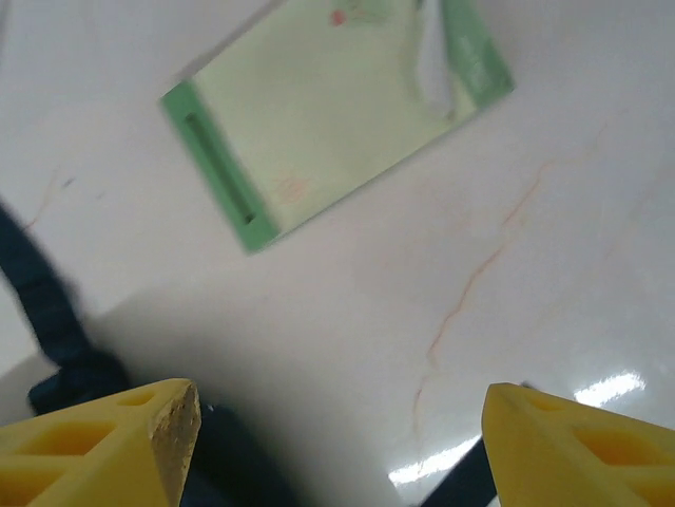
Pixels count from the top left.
The pale green card near [327, 117] appears at a camera distance of 19.6cm.
The depth of the dark strap near [53, 318] is 26.2cm.
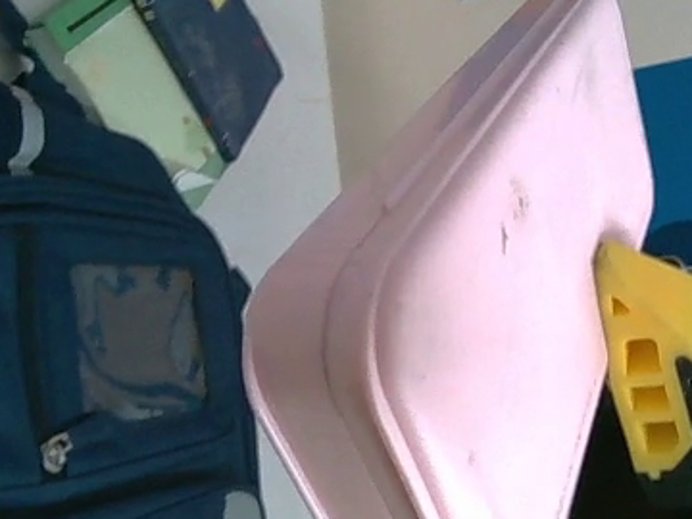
The surface at [494, 210] appears at a camera distance of 14.1cm.
The depth of the surface at [177, 175] is 50.6cm.
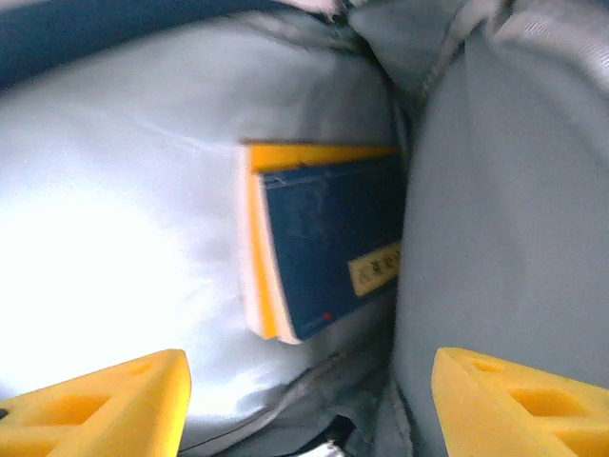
The orange-yellow book near [263, 286] appears at a camera distance of 25.9cm.
The depth of the navy book near [328, 243] is 28.6cm.
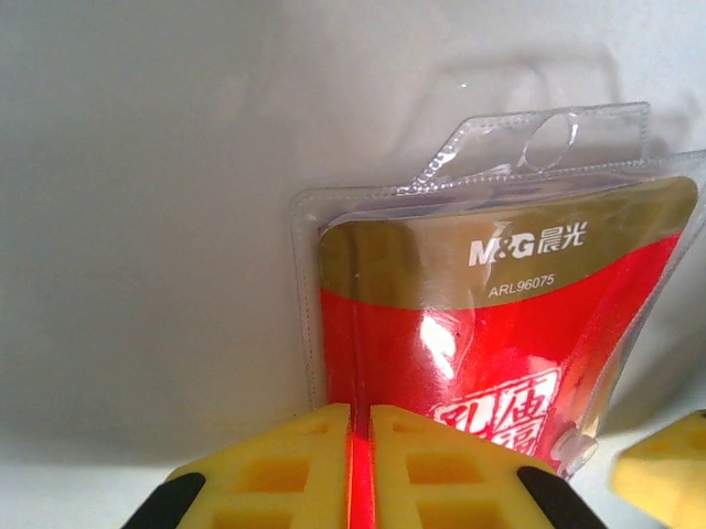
The surface at [143, 423] appears at a camera distance of 7.7cm.
The depth of the surface at [613, 281] is 9.6cm.
